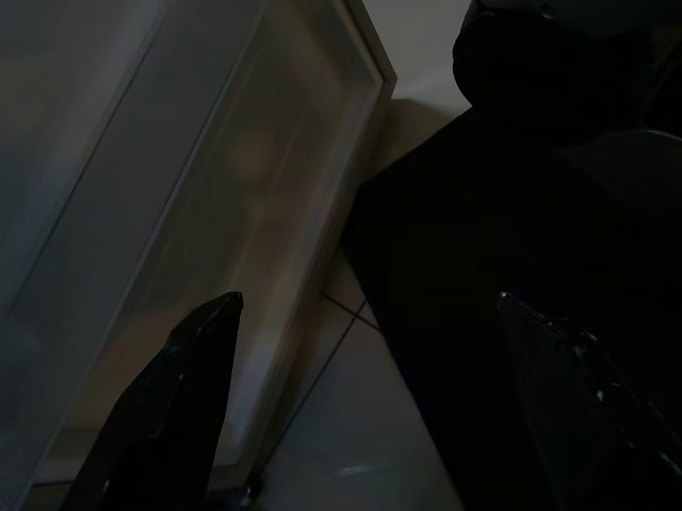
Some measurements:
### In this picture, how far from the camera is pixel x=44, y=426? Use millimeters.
214 millimeters

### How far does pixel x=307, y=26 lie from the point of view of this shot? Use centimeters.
44.5 centimeters

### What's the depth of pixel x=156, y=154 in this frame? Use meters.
0.238 meters

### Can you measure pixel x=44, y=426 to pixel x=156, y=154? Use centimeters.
14.8 centimeters

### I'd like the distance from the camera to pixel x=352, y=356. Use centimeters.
51.4 centimeters

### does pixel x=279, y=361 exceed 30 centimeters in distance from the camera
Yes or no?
yes

